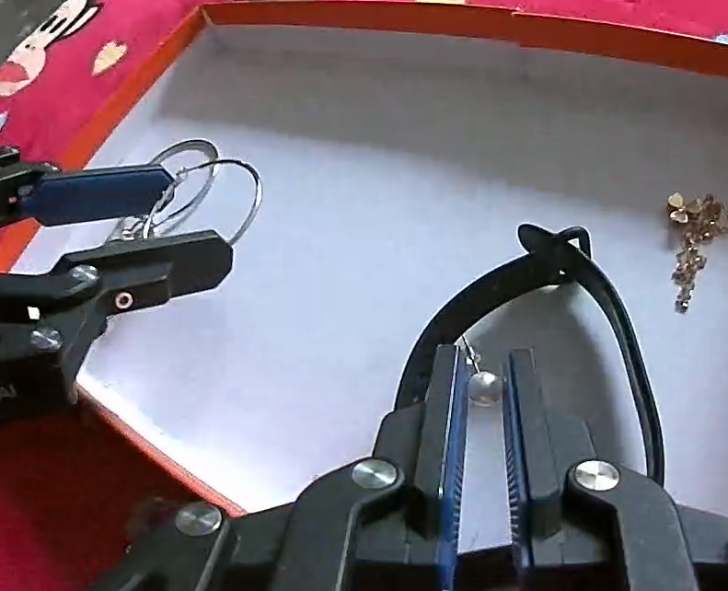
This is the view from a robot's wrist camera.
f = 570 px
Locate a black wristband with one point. x=625, y=315
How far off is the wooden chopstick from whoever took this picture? no wooden chopstick in view
